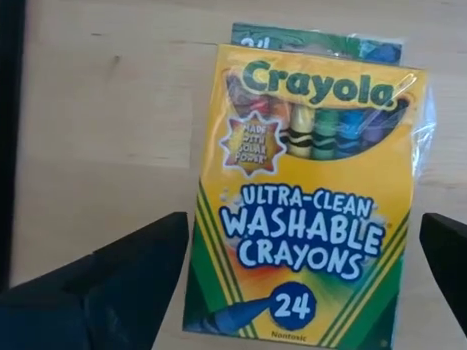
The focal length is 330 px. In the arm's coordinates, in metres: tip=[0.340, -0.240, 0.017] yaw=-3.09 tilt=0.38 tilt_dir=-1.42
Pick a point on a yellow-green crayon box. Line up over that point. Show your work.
Yellow-green crayon box: pixel (306, 195)
Going straight down, the gripper lands at: (307, 224)
Offset right in the picture ≈ -0.001 m
Offset up in the picture ≈ 0.009 m
Picture right, in the arm's axes = (cos(yaw), sin(yaw)) = (cos(-3.09), sin(-3.09)) = (-0.999, -0.052)
Picture up, in the arm's axes = (-sin(yaw), cos(yaw)) = (0.052, -0.999)
Move = offset right · picture right + offset up · picture up = -0.001 · (-0.999, -0.052) + 0.009 · (0.052, -0.999) = (0.001, -0.009) m
New position = tip + move = (0.340, -0.240) + (0.001, -0.009) = (0.341, -0.249) m
Length of the move = √(0.001² + (-0.009)²) = 0.009 m
Lined up before moving (within 0.02 m)? 0.009 < 0.02, so yes
